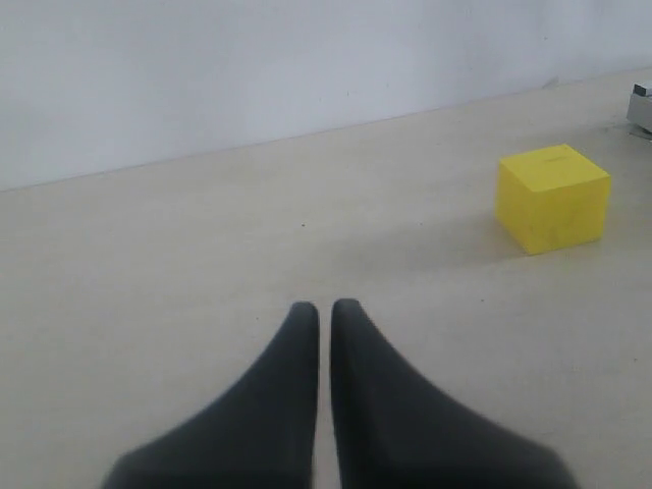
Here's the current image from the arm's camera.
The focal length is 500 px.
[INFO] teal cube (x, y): teal cube not found
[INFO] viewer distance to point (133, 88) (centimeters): 61.8
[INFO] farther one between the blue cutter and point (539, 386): no blue cutter in this image
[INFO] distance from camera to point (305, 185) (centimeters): 54.0
